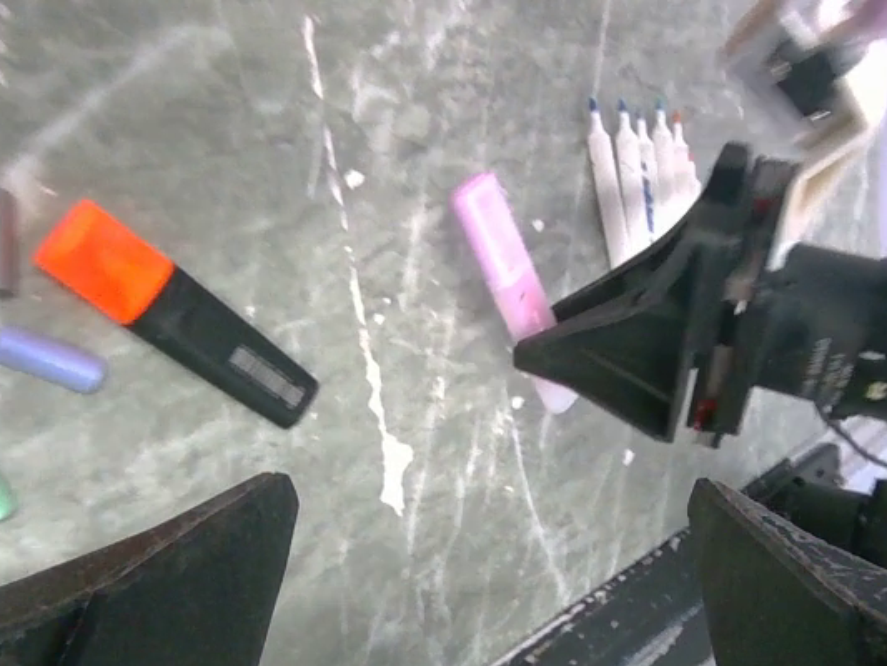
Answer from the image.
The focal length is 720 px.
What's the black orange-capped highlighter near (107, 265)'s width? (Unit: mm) I'd estimate 26mm.
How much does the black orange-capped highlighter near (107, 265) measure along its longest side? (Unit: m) 0.104m, roughly.
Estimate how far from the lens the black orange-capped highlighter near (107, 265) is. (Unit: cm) Depth: 23.0cm.
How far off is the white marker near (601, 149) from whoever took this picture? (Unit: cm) The depth is 40.4cm.
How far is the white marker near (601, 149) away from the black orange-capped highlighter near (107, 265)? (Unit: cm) About 26.9cm, straight-line.
